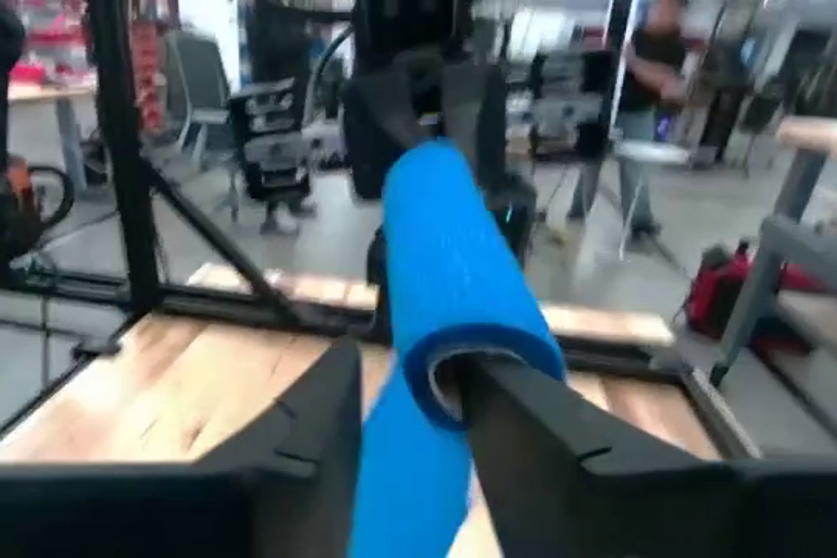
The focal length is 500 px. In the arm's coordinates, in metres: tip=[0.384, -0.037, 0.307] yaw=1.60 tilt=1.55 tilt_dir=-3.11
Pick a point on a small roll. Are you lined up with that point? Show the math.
Small roll: at (464, 304)
Spot straight below the gripper: (409, 359)
Gap right in the image ≈ 0.007 m
Gap up in the image ≈ -0.009 m, ignoring height (the point only appears above the landing spot because of the viewpoint)
Image right, in the arm's axes = (cos(yaw), sin(yaw)) = (cos(1.60), sin(1.60)) = (-0.029, 1.000)
Image up, in the arm's axes = (-sin(yaw), cos(yaw)) = (-1.000, -0.029)
Move = gap right × image right + gap up × image up = 0.007 × (-0.029, 1.000) + (-0.009) × (-1.000, -0.029) = (0.009, 0.007) m
Target = tip + move = (0.384, -0.037) + (0.009, 0.007) = (0.393, -0.030) m
Length of the move = √(0.009² + 0.007²) = 0.011 m
Lined up (within 0.02 m)? 0.011 < 0.02, so yes
